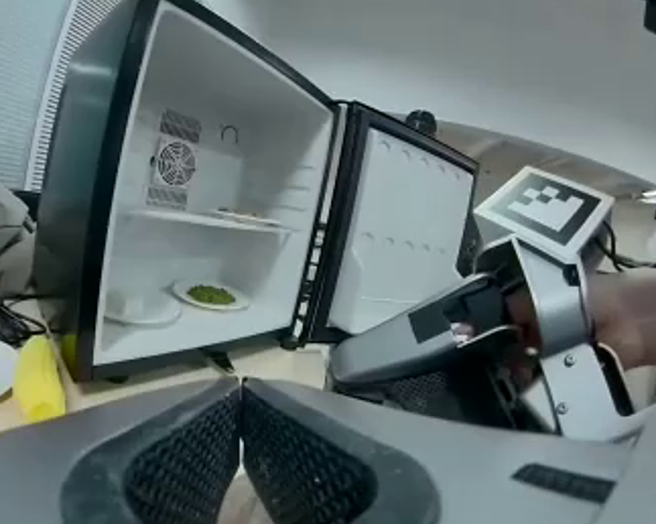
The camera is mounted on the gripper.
- Find the difference in distance from the camera, the spot at (240, 153) versus the spot at (244, 43). Give it in cm. A rough figure will do.
- Around 30 centimetres deeper.
- Compared with the spot at (228, 328), is the spot at (135, 336) closer to the camera? (yes/no)
- yes
- Estimate the distance between the camera and the spot at (403, 362). Give it in cm. A rough figure will do.
- 17 centimetres, roughly.
- Along the viewing direction, how far away is the spot at (96, 195), in cm? A rough figure will do.
- Its depth is about 23 centimetres.
- distance camera the spot at (59, 368)
Give it in cm. A rough figure will do.
- Maybe 28 centimetres.
- Please compute the straight-line distance between the spot at (228, 328) and the spot at (135, 336). Give it in cm. A rough figure will do.
- It comes to 16 centimetres.
- dist the spot at (403, 362) to the spot at (240, 153), in cm? A rough figure will do.
- I get 59 centimetres.
